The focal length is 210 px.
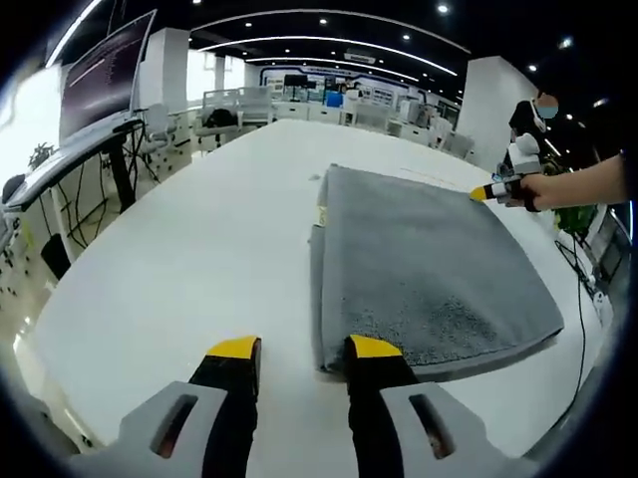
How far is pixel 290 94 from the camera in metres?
4.767

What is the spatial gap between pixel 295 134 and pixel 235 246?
54.1 centimetres

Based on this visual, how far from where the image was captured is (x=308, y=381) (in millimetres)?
108

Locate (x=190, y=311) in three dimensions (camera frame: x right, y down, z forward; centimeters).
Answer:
(-9.0, 5.1, 13.3)

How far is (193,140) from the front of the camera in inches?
130.46

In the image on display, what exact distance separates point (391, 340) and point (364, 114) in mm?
2891

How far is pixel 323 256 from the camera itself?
0.602 ft

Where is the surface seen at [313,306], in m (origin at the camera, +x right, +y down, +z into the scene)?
(0.001, 0.047, 0.153)

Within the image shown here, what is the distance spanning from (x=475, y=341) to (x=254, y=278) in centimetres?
19.3

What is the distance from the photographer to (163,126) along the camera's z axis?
81.42 inches

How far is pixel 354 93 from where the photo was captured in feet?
9.021

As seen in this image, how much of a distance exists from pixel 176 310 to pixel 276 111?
9.352 feet

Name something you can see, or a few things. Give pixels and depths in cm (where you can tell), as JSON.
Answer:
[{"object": "white table", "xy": [199, 249], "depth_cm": 18.3}, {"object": "black cable", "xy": [580, 311]}, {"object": "monitor", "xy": [105, 70]}, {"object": "grey towel", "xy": [419, 269], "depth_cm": 17.6}, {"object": "person", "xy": [538, 119]}]

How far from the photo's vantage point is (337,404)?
97 mm

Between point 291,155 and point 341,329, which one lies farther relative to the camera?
point 291,155

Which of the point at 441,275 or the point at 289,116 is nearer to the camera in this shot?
the point at 441,275

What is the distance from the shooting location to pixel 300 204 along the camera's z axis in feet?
0.865

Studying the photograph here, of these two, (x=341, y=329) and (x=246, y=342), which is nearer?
(x=246, y=342)
